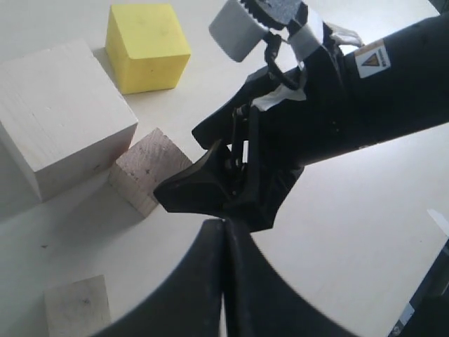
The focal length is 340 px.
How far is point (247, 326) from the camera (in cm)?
6.0
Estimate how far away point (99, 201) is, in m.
0.304
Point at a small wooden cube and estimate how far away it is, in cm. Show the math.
Location: (155, 158)
Opposite edges: (123, 197), (175, 144)
Size in pixels = sqrt((175 - 123)^2 + (197 - 144)^2) = 74 px
Physical size: about 6.7 cm
Distance = focal length * physical size / size in pixels = 340 * 6.7 / 74 = 30.8 cm
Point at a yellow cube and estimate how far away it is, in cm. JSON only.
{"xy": [147, 45], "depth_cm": 31.4}
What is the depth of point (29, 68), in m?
0.243
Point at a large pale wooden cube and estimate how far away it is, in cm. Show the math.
Location: (67, 123)
Opposite edges: (21, 58), (97, 172)
Size in pixels = sqrt((97 - 21)^2 + (172 - 58)^2) = 137 px
Physical size: about 10.5 cm
Distance = focal length * physical size / size in pixels = 340 * 10.5 / 137 = 26.1 cm
